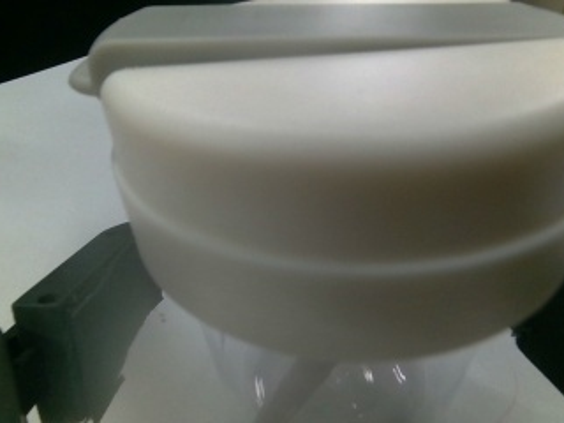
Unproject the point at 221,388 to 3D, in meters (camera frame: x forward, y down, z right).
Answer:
(0.135, 0.062, -0.021)

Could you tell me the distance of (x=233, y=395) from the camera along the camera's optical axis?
0.132 m

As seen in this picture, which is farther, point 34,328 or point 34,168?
point 34,168

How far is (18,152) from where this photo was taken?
285 millimetres

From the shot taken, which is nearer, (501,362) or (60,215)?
(501,362)

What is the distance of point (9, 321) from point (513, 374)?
0.654ft

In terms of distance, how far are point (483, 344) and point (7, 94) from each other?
461 mm

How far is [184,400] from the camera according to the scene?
13.2cm

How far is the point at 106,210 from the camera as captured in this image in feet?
0.727

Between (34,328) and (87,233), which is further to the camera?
(87,233)

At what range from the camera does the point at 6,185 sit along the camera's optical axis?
0.248m

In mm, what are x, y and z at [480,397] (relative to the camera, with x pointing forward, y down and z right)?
(126, 62, 66)

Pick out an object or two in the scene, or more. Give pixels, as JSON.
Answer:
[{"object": "lid", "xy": [363, 177]}]

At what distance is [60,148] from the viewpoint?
0.936ft

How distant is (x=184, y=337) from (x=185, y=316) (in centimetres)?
1.0

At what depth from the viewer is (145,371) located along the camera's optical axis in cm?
14.2

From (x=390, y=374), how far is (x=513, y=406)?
0.040 metres

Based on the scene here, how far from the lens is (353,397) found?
0.129 metres
